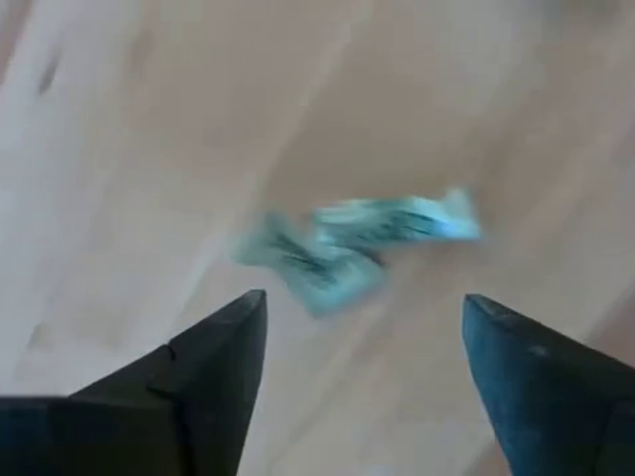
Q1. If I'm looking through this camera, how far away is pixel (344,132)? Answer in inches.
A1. That's 5.6 in.

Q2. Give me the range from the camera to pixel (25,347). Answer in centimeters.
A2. 17.0 cm or so.

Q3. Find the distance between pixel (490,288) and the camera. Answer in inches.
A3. Roughly 6.1 in from the viewpoint.

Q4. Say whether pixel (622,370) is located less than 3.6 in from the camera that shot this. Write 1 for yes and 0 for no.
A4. 1

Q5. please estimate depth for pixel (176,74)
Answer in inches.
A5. Close to 5.5 in.

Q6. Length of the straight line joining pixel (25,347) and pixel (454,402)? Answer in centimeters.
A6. Roughly 17.1 cm.

